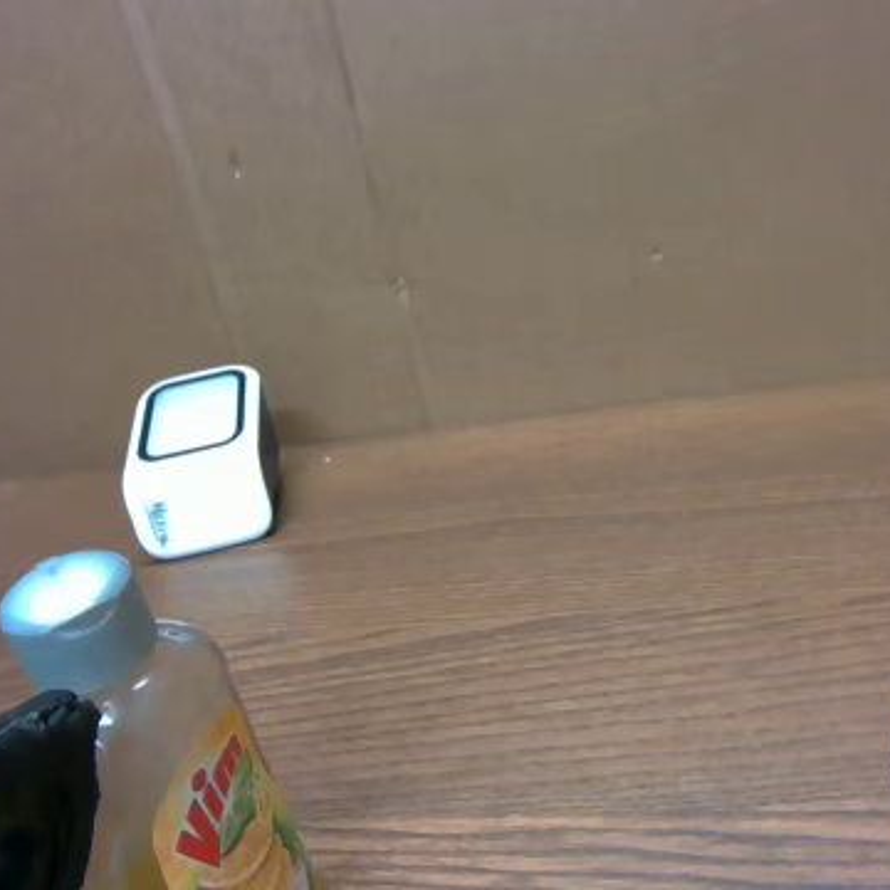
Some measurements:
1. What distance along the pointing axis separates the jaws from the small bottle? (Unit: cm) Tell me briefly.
About 8 centimeters, forward only.
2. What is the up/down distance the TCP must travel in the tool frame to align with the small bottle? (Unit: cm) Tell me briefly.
11 centimeters down.
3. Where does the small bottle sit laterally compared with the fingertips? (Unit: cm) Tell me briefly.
For the small bottle: 9 centimeters left.
